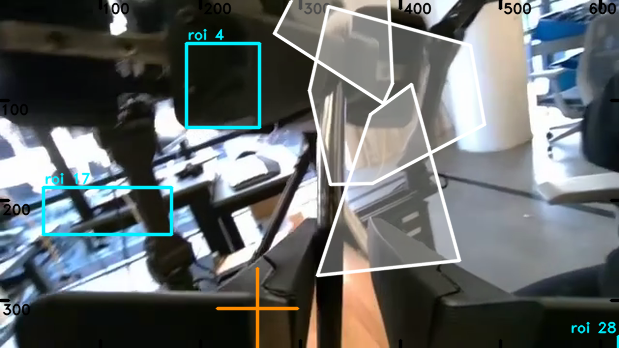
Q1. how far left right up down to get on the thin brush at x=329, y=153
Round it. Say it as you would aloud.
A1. Zero centimetres left, three centimetres up.

